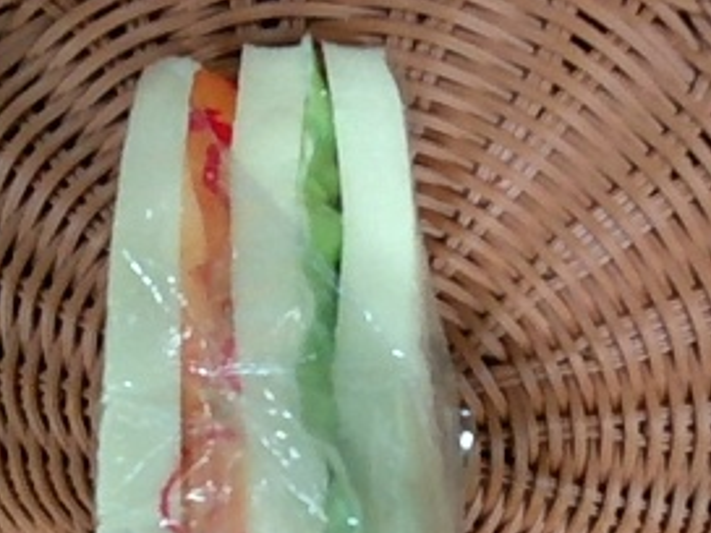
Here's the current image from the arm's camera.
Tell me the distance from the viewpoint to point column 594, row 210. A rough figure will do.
Approx. 20 cm

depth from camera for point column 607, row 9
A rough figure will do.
Approx. 19 cm

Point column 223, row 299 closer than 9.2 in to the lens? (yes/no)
Yes

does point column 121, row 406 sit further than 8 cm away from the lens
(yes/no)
Yes

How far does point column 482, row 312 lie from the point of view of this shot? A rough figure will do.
Approx. 21 cm

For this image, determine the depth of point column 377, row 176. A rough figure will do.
Approx. 17 cm

